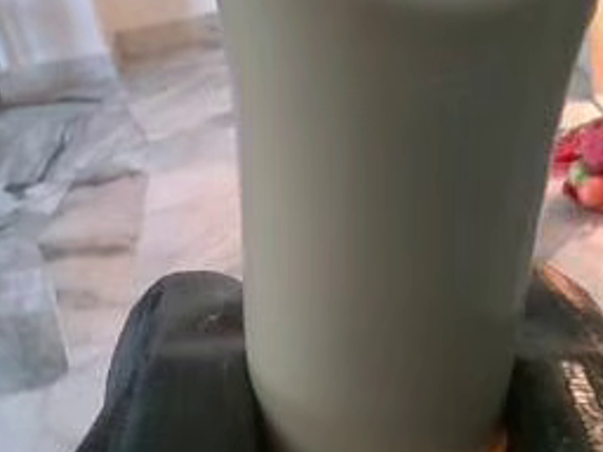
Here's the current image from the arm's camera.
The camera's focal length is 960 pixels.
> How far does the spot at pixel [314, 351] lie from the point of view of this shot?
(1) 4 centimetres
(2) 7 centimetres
(2)
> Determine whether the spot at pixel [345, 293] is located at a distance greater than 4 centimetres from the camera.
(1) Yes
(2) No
(1)
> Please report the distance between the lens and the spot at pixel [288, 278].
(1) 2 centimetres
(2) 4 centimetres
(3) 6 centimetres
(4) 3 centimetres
(3)
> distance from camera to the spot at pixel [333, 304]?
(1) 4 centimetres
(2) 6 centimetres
(2)
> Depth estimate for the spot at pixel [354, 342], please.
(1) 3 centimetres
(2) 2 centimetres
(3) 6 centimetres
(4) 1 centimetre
(3)
